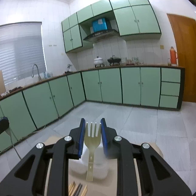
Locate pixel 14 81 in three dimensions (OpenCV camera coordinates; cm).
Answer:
(-161.5, -32.7, 122.7)

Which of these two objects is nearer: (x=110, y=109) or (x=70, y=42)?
(x=110, y=109)

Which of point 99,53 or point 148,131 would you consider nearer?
point 148,131

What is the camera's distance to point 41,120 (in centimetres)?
131.5

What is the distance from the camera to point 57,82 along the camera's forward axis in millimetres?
1555

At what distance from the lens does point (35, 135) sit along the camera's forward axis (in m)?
1.184

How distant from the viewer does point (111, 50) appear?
6.640 ft

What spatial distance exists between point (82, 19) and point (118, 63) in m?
1.392

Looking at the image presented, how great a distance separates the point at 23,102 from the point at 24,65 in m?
0.897

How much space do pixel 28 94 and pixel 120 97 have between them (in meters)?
1.646

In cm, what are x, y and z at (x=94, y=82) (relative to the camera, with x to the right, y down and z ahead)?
(-7.2, -33.7, 198.3)

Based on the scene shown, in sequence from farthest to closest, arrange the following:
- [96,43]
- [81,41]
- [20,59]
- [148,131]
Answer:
[96,43] > [81,41] > [20,59] > [148,131]

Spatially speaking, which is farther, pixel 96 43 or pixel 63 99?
pixel 96 43

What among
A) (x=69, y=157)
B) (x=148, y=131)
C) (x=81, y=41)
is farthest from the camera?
(x=81, y=41)

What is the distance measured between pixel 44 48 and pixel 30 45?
1.236ft

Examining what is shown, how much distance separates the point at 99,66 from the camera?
199.4cm

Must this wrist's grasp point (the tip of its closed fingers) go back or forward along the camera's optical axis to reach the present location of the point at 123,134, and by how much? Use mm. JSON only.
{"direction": "forward", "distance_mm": 956}

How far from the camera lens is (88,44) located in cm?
203.2

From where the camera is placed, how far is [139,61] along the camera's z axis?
5.817 ft

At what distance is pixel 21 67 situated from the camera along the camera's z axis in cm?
131.3

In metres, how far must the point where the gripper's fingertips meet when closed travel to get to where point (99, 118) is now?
1.437

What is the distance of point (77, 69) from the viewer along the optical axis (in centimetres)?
264.1

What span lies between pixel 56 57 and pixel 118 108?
192.2 cm

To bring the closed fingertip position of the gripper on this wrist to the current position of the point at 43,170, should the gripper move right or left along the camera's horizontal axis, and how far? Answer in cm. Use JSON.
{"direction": "left", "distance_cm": 3.5}

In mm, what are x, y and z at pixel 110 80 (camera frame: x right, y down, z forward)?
(251, -334, 1762)

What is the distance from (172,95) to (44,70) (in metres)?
2.634

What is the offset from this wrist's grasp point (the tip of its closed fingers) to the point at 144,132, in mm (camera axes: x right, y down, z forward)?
(610, 401, 912)
